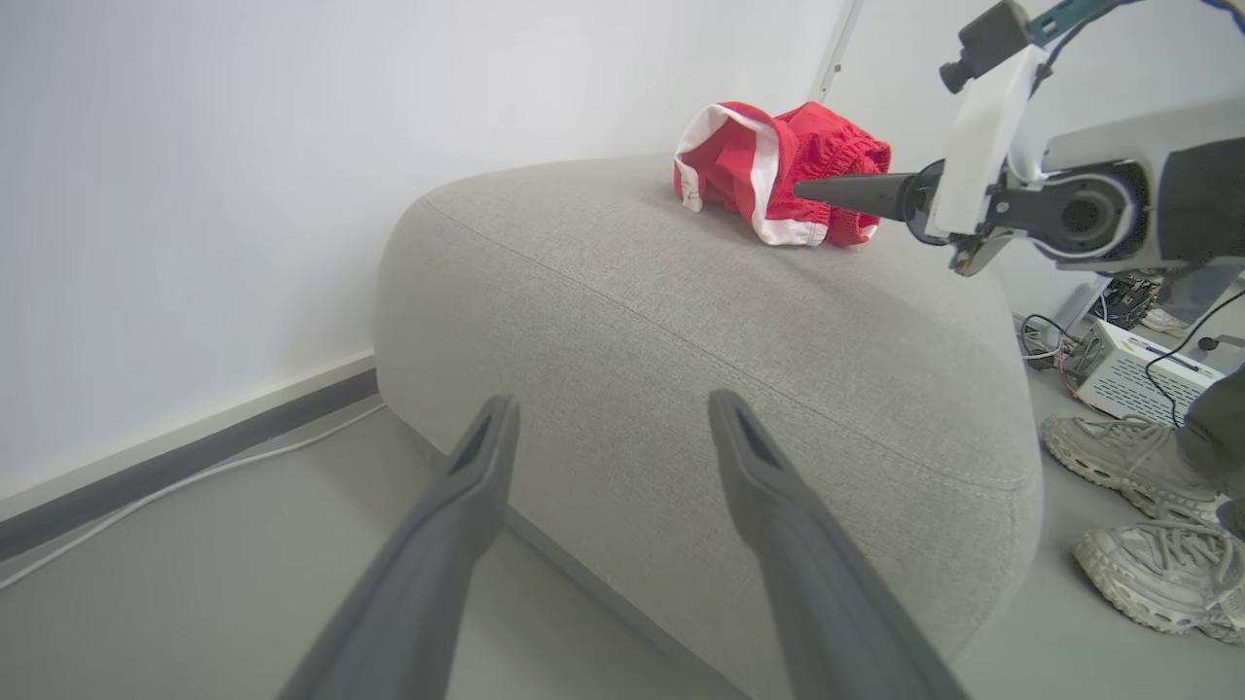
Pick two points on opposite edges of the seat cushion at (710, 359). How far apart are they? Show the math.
True size: about 49.4 cm
Edges: (480, 176), (1008, 598)
Size in pixels = sqrt((1008 - 480)^2 + (598 - 176)^2) = 676 px
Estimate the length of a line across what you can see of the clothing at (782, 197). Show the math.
True size: about 9.7 cm
Edges: (782, 115), (782, 244)
Size in pixels = 244 - 115 = 129 px
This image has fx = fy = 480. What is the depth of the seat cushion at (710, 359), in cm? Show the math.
Depth = focal length * true size / size in pixels = 480 * 49.4 / 676 = 35.1 cm
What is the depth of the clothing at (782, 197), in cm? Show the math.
Depth = focal length * true size / size in pixels = 480 * 9.7 / 129 = 36.1 cm
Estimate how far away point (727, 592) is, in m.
0.311
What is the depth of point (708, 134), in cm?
38.7
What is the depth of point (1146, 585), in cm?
58.2
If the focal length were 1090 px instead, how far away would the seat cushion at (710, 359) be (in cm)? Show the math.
Depth = focal length * true size / size in pixels = 1090 * 49.4 / 676 = 79.7 cm
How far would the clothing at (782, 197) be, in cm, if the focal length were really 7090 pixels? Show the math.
Depth = focal length * true size / size in pixels = 7090 * 9.7 / 129 = 533.1 cm
